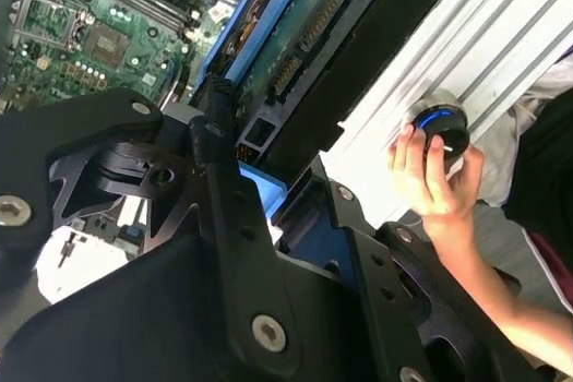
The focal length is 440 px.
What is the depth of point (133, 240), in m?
0.434
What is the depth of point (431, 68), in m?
0.490
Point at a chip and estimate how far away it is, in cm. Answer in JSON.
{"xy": [106, 44], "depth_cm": 46.7}
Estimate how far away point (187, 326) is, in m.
0.067
